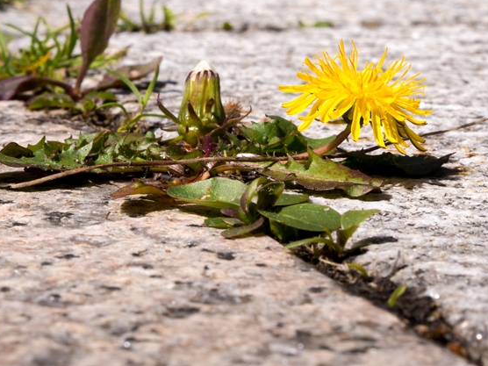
Q1. Distance of the yellow dandelion flower at (361,97) relative to the weed growing in crack at (247,161)? A rough figure will do.
A1. 33 millimeters.

Q2. How long is the yellow dandelion flower, as best you can tell? A rough figure will do.
A2. 37 millimeters.

Q3. Camera-to-yellow dandelion flower range? A rough figure will do.
A3. 339 millimeters.

